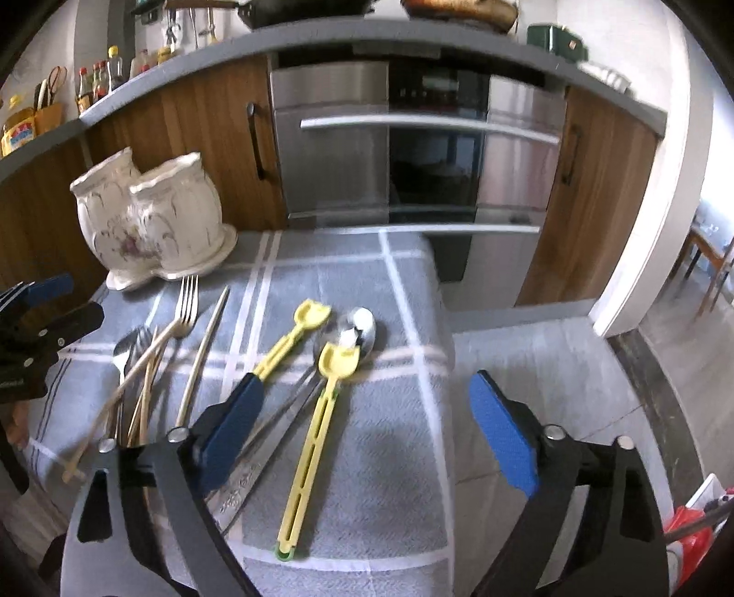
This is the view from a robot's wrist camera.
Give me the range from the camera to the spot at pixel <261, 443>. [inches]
Approximately 5.7 inches
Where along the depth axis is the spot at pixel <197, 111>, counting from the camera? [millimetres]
Approximately 366 millimetres
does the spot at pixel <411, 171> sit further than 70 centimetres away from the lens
No
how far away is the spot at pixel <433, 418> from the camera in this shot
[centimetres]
Approximately 15.4 centimetres
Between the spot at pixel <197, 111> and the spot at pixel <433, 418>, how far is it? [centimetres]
Approximately 58.3 centimetres
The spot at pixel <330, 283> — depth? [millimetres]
Approximately 249 millimetres
